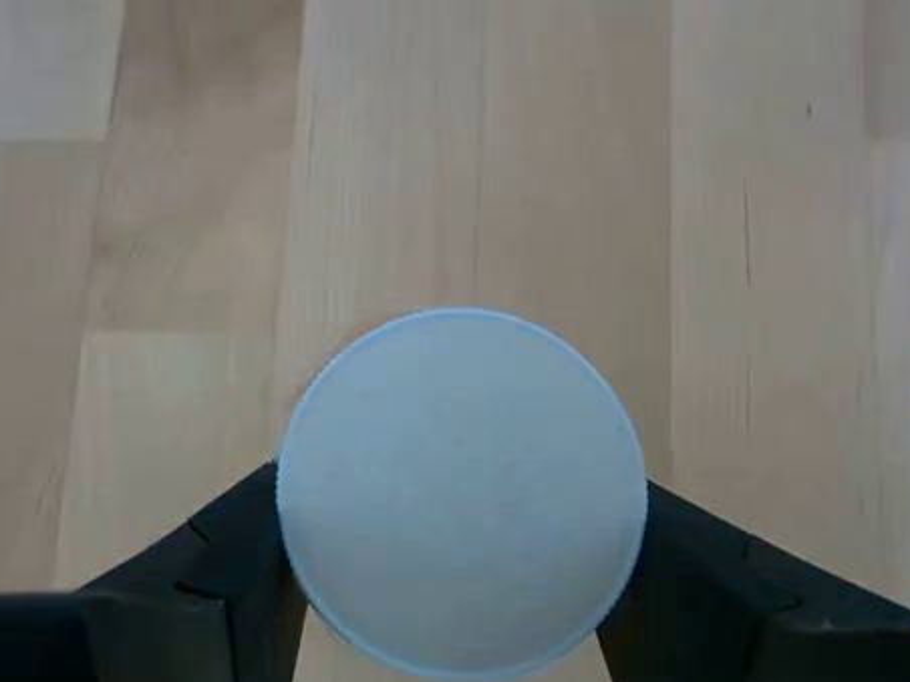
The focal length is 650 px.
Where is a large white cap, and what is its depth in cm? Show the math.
Pixel: (464, 475)
Edge pixels: (462, 308), (462, 680)
Apparent size = 680 - 308 = 372 px
True size: about 4.5 cm
Distance = focal length * true size / apparent size = 650 * 4.5 / 372 = 7.9 cm
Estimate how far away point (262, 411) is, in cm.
15.3
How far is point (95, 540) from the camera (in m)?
0.150
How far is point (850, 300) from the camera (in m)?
0.151
